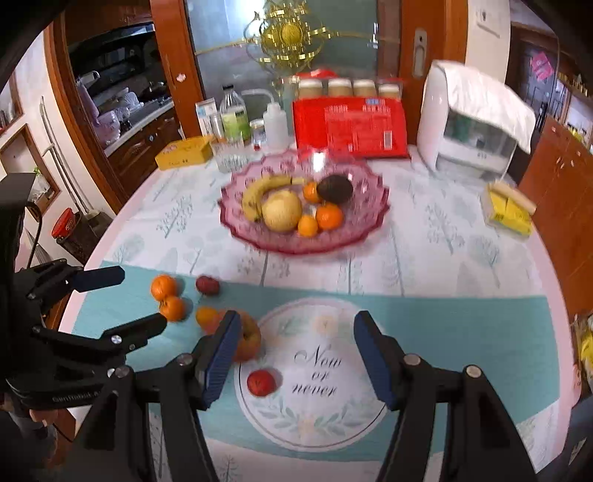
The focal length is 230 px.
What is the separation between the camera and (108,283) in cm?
15.3

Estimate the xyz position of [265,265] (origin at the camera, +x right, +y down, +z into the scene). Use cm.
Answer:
(-5.0, 1.6, 35.1)

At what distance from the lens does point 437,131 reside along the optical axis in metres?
0.385

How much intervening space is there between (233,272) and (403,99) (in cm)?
63.0

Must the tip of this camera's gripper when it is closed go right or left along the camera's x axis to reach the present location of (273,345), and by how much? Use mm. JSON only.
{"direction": "left", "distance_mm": 32}

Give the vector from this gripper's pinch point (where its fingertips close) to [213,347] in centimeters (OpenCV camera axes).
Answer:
(-3.5, 0.1, -4.7)

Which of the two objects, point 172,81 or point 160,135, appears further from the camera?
point 160,135

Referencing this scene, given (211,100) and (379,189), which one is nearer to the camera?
(379,189)

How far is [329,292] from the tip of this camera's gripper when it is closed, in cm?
19.3

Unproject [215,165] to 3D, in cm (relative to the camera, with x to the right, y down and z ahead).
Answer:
(-22.2, -24.4, 55.6)

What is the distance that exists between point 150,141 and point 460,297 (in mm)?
1843

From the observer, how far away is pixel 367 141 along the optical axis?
465mm

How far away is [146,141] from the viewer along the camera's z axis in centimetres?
119.5

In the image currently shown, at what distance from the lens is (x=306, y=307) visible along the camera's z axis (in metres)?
0.305

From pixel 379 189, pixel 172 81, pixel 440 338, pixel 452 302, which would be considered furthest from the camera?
pixel 172 81

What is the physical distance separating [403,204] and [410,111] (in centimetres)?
34.2

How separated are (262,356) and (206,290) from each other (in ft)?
0.398

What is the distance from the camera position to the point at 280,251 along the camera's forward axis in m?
0.278

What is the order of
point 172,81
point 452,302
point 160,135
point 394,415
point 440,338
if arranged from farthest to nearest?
1. point 160,135
2. point 172,81
3. point 452,302
4. point 440,338
5. point 394,415

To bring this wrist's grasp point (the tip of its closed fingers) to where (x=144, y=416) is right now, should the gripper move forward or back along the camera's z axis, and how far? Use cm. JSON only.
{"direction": "back", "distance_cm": 7.8}

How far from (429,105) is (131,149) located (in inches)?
63.24

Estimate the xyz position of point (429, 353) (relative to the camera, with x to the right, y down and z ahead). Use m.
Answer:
(0.178, 0.133, 0.246)

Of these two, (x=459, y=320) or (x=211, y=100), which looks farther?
(x=211, y=100)

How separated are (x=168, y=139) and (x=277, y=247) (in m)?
1.747

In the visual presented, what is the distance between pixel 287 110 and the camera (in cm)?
60.2

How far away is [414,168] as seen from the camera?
49.5 cm

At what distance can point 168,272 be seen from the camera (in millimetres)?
353
